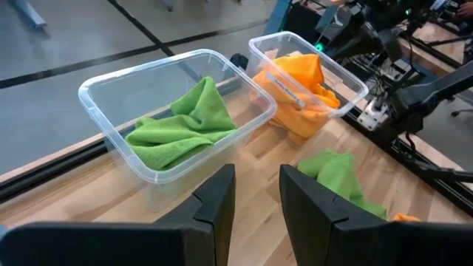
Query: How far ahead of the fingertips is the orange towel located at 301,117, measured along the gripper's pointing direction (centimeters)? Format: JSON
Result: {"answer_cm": 40.1}
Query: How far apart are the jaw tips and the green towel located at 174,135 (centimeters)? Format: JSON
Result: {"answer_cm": 26.2}
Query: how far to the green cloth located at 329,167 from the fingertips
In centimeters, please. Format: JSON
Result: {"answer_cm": 37.2}
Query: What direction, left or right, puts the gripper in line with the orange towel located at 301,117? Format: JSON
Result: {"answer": "right"}
